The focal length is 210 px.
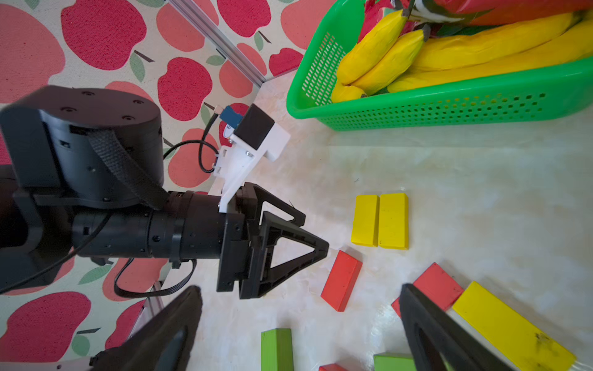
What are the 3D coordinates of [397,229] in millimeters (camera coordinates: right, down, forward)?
(115, 54, 240)

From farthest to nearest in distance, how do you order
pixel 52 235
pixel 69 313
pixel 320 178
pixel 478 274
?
pixel 69 313 > pixel 320 178 > pixel 478 274 > pixel 52 235

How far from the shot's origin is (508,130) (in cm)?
22.4

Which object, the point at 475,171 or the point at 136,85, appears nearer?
the point at 475,171

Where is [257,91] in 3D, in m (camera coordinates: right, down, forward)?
(-0.167, -0.334, 0.851)

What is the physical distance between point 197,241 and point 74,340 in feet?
2.355

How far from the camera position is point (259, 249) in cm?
16.8

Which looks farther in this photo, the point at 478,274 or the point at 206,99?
the point at 206,99

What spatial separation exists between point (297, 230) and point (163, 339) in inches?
4.70

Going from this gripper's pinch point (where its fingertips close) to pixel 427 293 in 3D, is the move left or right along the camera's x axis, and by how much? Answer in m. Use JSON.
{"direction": "right", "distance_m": 0.124}

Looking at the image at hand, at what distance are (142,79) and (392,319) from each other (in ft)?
2.577

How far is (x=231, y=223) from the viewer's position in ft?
0.525

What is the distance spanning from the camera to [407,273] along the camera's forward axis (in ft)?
0.749

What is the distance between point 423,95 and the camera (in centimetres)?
19.8

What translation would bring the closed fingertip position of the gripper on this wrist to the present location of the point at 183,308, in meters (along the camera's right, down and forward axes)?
(-0.047, -0.002, -0.012)

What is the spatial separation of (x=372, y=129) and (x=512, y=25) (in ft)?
0.578

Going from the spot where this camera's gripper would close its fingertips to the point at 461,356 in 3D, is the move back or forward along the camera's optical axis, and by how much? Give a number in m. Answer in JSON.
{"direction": "back", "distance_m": 0.031}

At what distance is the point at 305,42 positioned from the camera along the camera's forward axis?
0.597 meters

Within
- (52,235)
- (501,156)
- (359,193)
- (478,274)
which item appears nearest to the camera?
(52,235)

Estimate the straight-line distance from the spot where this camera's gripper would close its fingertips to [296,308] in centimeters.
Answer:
23.6

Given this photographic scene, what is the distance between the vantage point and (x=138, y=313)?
0.634m

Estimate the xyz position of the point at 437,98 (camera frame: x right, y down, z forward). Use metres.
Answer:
(0.130, -0.070, 0.192)

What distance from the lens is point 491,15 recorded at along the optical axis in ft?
0.639

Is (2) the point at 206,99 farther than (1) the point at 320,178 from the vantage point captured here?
Yes

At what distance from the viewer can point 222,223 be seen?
174mm

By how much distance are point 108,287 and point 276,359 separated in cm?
60.6

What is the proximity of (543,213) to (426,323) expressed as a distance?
0.199 metres
